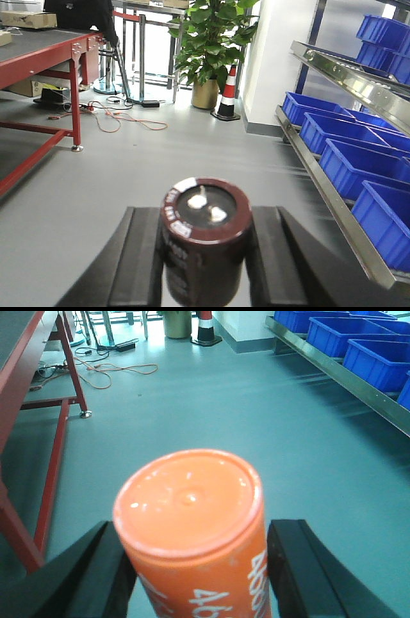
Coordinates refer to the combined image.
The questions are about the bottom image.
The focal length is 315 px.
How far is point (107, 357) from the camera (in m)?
2.722
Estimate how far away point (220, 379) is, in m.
2.427
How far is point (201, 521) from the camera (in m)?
0.098
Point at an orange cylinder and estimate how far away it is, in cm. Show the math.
Position in the image: (189, 502)
Edges: (119, 539), (265, 531)
Span in the image = sqrt((265 - 119)^2 + (539 - 531)^2) = 146 px
Actual span ≈ 4.6 cm
Depth = focal length * actual span / span in the image = 315 * 4.6 / 146 = 9.9 cm
